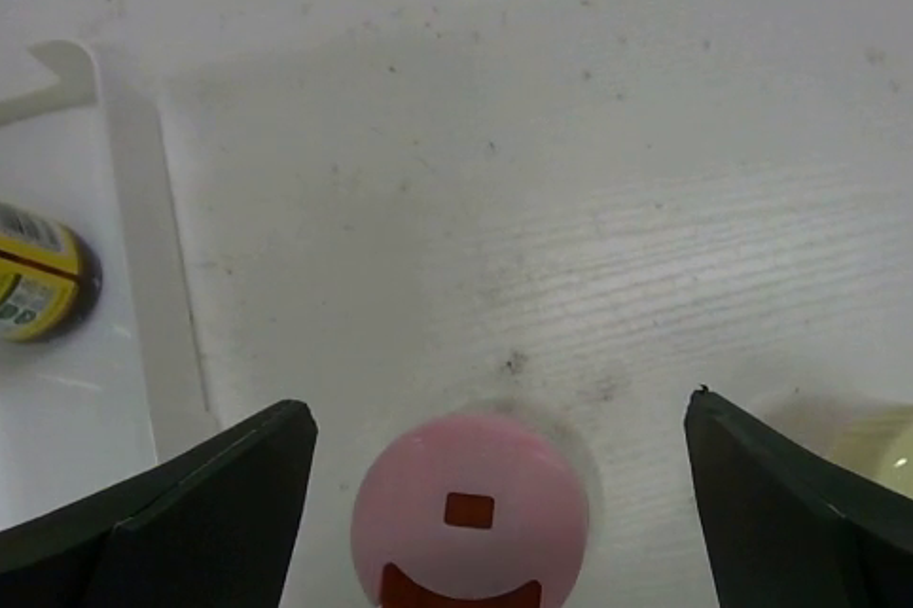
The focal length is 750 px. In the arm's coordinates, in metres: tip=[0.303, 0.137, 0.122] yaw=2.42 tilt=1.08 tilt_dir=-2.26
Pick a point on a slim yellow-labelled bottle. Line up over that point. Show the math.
Slim yellow-labelled bottle: at (8, 273)
Where the gripper would land: (497, 416)
Error right in the picture ~ -0.153 m
Error up in the picture ~ 0.050 m
Picture right, in the arm's axes = (cos(yaw), sin(yaw)) = (cos(2.42), sin(2.42)) = (-0.751, 0.661)
Picture up, in the arm's axes = (-sin(yaw), cos(yaw)) = (-0.661, -0.751)
Move = error right * picture right + error up * picture up = -0.153 * (-0.751, 0.661) + 0.050 * (-0.661, -0.751) = (0.082, -0.139) m
Goal = tip + move = (0.303, 0.137) + (0.082, -0.139) = (0.385, -0.002) m
Distance to move = sqrt(0.082**2 + (-0.139)**2) = 0.161 m
Lined up already (within 0.02 m)? 0.161 >= 0.02, so no
